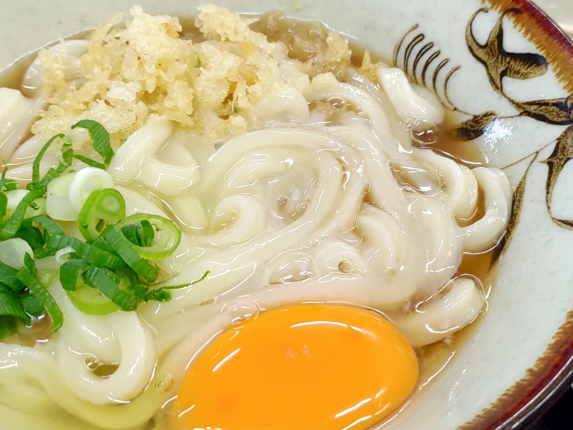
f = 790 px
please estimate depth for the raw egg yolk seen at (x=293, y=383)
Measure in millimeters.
127
